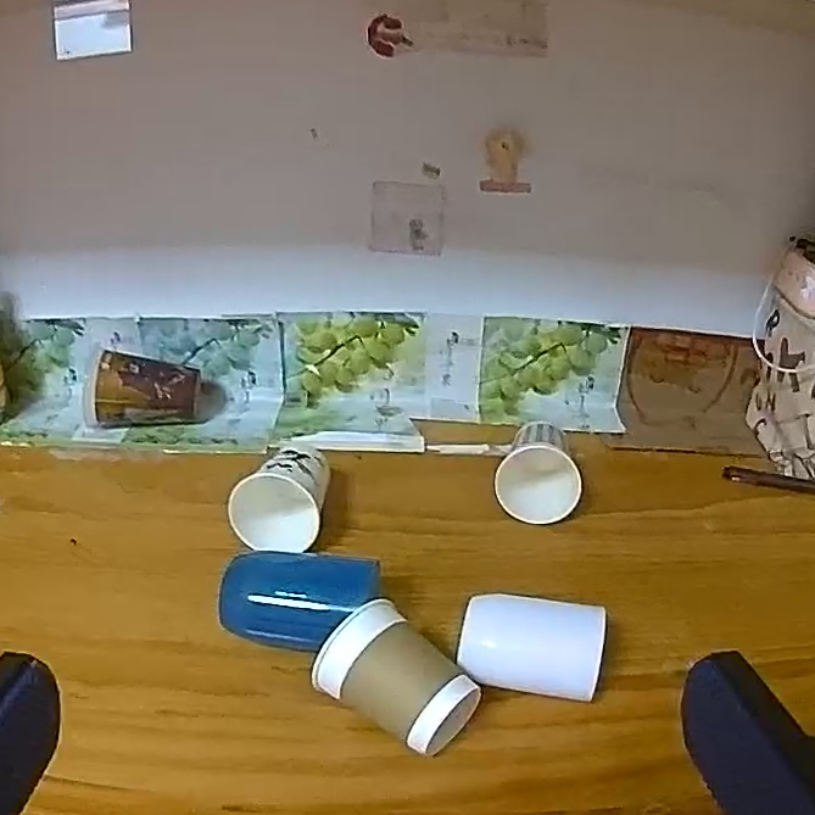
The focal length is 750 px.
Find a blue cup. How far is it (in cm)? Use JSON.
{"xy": [296, 596], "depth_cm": 47.6}
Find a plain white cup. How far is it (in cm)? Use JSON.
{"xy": [534, 648], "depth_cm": 44.4}
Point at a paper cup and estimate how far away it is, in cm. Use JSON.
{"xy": [397, 675], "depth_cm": 41.6}
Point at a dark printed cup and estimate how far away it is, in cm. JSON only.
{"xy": [141, 388], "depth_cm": 72.5}
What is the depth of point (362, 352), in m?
0.780
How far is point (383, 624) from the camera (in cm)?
43.4
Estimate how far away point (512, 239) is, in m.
0.709
